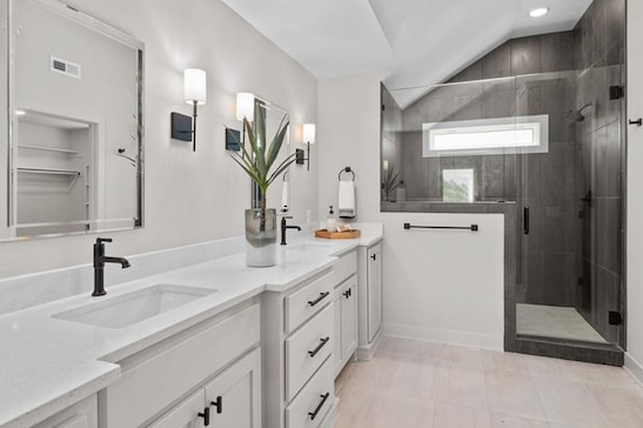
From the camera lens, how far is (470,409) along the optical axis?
2.18 metres

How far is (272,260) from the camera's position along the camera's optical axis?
183 cm

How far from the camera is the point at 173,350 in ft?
3.30

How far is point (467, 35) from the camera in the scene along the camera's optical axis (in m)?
3.48

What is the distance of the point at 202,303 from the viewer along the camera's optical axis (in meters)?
1.16

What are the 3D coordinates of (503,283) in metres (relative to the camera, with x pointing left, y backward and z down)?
(-1.44, -3.03, 0.55)

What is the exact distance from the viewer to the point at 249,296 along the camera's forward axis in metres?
1.35

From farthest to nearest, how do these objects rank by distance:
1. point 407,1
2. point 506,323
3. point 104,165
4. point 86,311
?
point 506,323
point 407,1
point 104,165
point 86,311

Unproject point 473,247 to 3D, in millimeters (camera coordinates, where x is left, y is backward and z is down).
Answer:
(-1236, -3108, 272)

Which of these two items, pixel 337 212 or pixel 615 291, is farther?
pixel 337 212

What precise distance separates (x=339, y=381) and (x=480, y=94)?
259cm

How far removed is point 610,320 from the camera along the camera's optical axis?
2.78m

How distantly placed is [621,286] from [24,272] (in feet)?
11.1

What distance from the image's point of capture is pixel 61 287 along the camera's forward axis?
4.17ft

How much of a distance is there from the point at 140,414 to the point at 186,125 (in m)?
1.34

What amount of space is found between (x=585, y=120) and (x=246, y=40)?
2.67 metres

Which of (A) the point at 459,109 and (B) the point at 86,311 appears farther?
(A) the point at 459,109

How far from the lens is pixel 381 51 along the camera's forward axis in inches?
114

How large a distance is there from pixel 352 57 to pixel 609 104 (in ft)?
6.28

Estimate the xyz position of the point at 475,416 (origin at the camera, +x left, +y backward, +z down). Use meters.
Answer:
(-0.84, -2.11, 1.11)

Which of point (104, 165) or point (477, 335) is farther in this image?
point (477, 335)

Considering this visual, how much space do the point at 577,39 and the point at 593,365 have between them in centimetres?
310

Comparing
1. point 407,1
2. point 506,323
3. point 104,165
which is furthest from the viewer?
point 506,323
